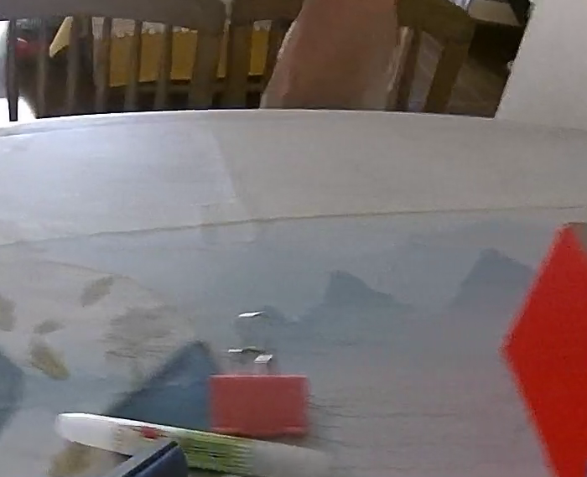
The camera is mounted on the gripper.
(1) How far is the spot at x=30, y=433 from me, looking through this camera?
Solution: 12.1 inches
(2) Give an estimate of the distance between the spot at x=421, y=321 and the spot at x=59, y=55.
Solution: 71.8 inches
(3) The spot at x=59, y=55 and the spot at x=509, y=208: which is further from the camera?
Solution: The spot at x=59, y=55
